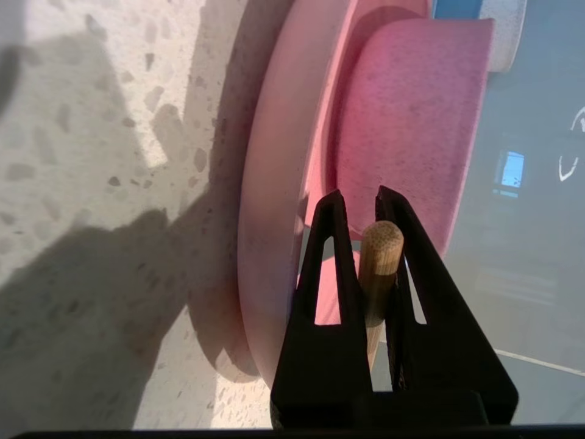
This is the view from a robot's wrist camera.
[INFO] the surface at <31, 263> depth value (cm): 5.9
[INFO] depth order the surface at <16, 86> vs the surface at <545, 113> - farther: surface at <545, 113>
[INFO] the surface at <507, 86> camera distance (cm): 42.5
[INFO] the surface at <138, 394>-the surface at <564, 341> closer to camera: surface at <138, 394>
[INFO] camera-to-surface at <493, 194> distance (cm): 40.1
